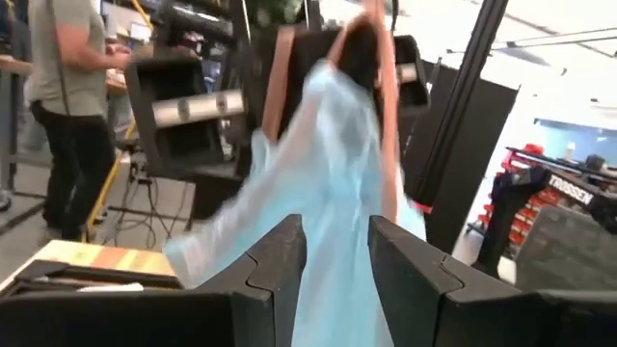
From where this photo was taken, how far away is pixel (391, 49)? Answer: around 124 mm
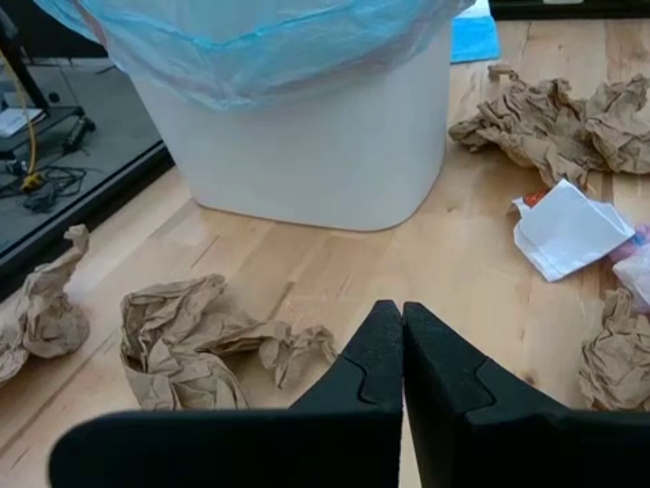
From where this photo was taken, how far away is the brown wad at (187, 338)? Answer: around 241 mm
